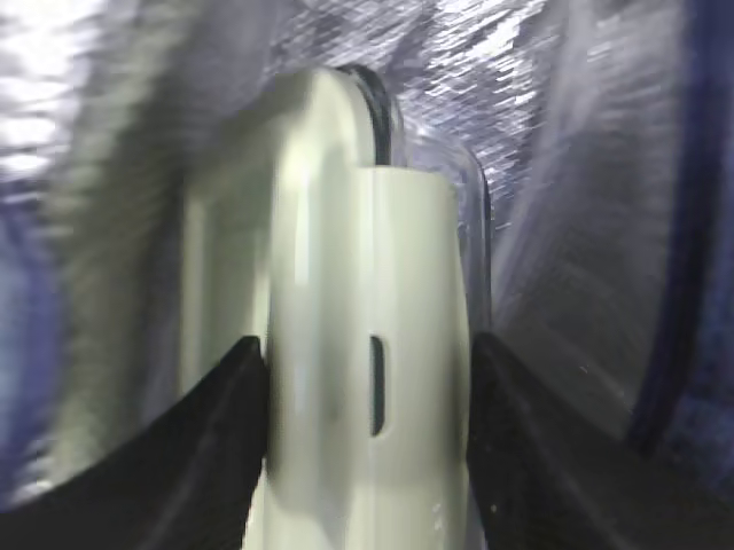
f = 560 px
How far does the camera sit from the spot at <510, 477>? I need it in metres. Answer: 0.086 metres
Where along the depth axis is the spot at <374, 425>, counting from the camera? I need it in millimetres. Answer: 94 millimetres
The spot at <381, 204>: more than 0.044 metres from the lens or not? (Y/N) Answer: Y
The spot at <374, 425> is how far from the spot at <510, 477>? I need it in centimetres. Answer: 2.3 centimetres
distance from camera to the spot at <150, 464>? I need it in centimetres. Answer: 7.3 centimetres
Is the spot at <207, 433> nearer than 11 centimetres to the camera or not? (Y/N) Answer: Y
